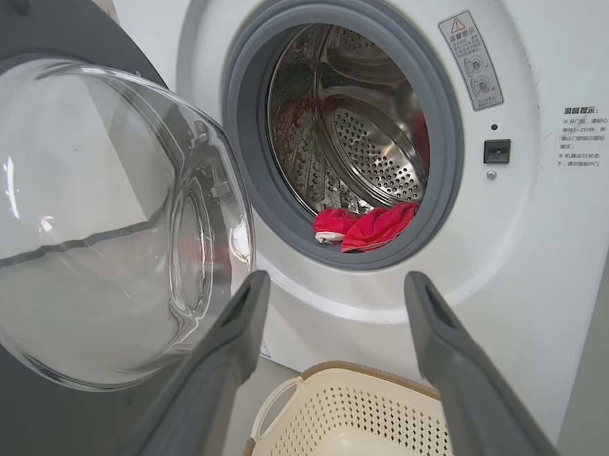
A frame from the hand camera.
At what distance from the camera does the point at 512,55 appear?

24.2 centimetres

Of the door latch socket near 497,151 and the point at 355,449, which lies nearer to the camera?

The door latch socket near 497,151

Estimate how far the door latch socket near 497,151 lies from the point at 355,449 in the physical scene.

47.5 centimetres

